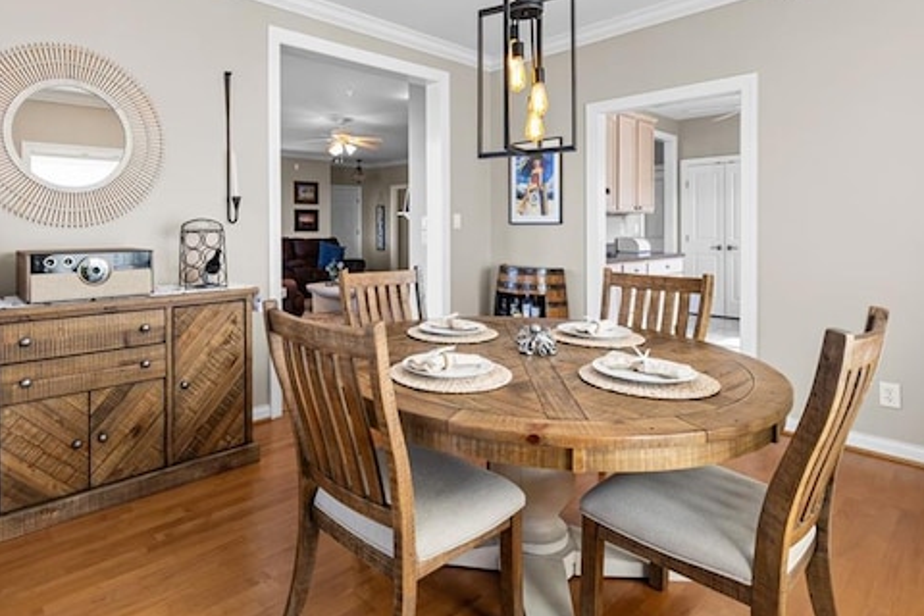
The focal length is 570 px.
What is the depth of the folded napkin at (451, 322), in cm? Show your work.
Edge pixels: (426, 323), (477, 323)
Real size ≈ 18.9 cm
Apparent size = 477 - 426 = 51 px
Depth = focal length × real size / apparent size = 570 × 18.9 / 51 = 211.2 cm
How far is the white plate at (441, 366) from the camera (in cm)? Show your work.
Edge pixels: (400, 365), (493, 365)
Real size ≈ 24.8 cm
Apparent size = 493 - 400 = 93 px
Depth = focal length × real size / apparent size = 570 × 24.8 / 93 = 152.0 cm
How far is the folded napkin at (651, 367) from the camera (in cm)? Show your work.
Edge pixels: (593, 361), (695, 378)
Real size ≈ 27.4 cm
Apparent size = √((695 - 593)² + (378 - 361)²) = 103 px
Depth = focal length × real size / apparent size = 570 × 27.4 / 103 = 151.6 cm
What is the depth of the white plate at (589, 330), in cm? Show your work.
Edge pixels: (554, 329), (629, 329)
Real size ≈ 26.6 cm
Apparent size = 629 - 554 = 75 px
Depth = focal length × real size / apparent size = 570 × 26.6 / 75 = 202.2 cm
